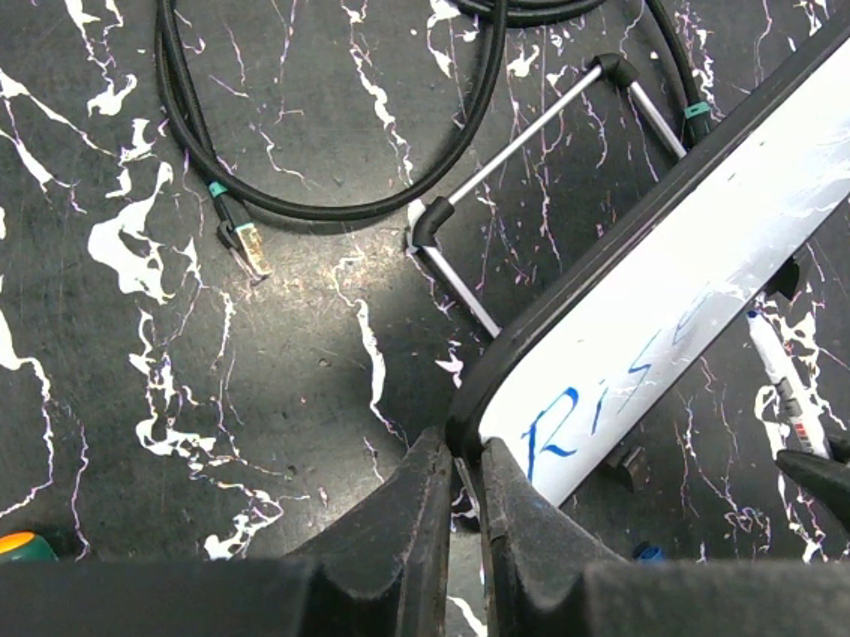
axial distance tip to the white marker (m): 0.076
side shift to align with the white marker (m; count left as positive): -0.142
